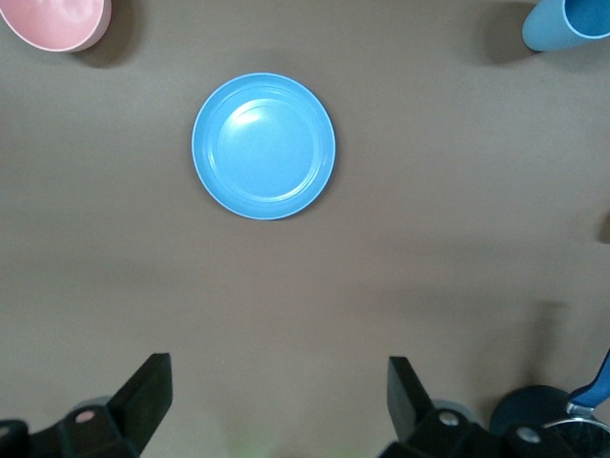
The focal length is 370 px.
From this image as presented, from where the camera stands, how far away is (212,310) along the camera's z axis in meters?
0.59

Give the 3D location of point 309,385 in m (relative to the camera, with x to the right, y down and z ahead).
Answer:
(0.003, 0.258, 0.612)

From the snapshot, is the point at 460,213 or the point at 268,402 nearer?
the point at 460,213

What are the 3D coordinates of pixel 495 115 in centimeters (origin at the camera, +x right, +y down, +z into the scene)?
(26.2, -16.0, 51.2)

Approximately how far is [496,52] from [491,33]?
0.083 ft

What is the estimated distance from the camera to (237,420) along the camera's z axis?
24.87 inches

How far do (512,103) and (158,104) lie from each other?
0.50 m

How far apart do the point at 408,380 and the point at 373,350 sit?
0.49 metres

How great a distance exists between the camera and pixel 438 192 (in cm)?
53.7

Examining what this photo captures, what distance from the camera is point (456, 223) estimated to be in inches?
21.48

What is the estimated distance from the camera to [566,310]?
570mm

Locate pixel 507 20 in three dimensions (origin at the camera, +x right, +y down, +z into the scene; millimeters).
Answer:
(266, -279, 486)

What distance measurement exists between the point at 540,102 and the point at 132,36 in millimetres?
572

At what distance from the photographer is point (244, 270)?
57.2 cm

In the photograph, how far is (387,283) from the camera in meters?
0.57

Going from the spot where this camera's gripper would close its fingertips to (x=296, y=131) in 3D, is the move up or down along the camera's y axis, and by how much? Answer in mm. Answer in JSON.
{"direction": "up", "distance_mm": 199}

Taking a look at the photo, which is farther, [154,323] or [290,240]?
[154,323]

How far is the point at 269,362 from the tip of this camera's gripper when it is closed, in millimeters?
470

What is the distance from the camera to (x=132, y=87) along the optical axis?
519mm

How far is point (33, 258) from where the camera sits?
57.9 centimetres

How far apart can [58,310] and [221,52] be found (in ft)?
1.58

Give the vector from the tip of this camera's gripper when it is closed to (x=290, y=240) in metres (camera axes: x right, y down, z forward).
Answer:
(-0.015, -0.044, 0.396)

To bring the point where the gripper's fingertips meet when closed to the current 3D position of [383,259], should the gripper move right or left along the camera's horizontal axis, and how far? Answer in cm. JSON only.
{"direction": "right", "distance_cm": 12.6}

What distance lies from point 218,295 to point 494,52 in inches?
20.83
